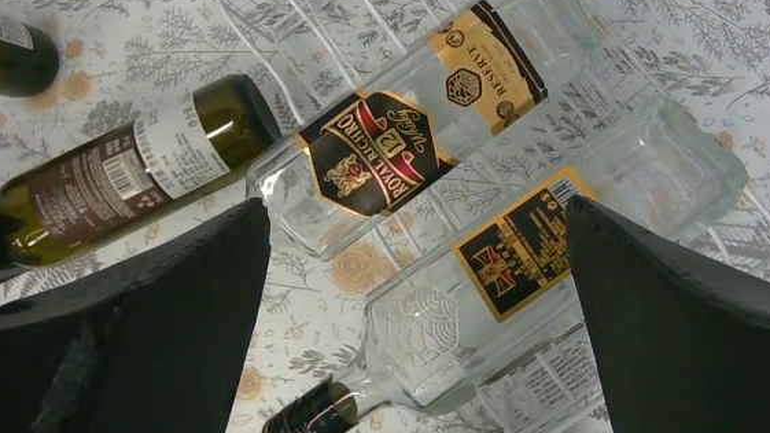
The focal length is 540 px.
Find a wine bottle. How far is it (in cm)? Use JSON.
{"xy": [18, 59], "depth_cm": 49.1}
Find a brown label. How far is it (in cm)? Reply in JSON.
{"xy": [493, 80], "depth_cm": 27.4}
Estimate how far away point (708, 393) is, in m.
0.08
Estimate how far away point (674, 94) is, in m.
0.45
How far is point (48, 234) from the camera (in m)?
0.37
